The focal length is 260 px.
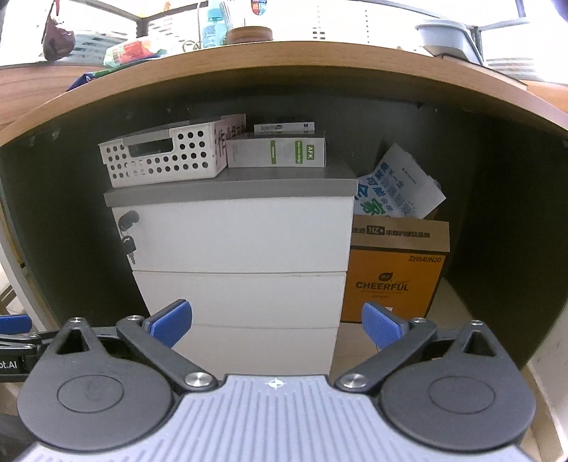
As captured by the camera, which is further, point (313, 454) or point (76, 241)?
point (76, 241)

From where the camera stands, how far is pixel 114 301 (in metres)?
0.626

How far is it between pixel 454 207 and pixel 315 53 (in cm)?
92.1

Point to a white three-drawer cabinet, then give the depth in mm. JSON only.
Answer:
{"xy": [241, 263], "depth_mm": 430}

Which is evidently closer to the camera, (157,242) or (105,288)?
(157,242)

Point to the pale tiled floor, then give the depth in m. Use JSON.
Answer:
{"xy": [458, 302], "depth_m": 0.849}

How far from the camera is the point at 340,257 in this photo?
412mm

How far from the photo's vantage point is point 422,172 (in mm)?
675

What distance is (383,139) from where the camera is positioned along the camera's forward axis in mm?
771

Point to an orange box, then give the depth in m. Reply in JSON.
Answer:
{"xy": [394, 280], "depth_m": 0.737}

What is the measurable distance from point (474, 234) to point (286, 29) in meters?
1.002

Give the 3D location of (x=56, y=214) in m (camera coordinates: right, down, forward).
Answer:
(-0.455, -0.049, 0.417)

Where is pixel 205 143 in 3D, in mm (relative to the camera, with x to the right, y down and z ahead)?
(-97, -129, 339)

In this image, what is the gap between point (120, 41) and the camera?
553 mm

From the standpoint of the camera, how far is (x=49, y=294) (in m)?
0.395

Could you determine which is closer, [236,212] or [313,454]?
[313,454]

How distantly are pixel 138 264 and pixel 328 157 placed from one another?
390 mm

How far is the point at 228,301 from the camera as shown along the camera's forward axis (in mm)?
475

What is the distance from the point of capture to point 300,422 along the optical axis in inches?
1.72

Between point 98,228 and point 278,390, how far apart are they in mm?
679
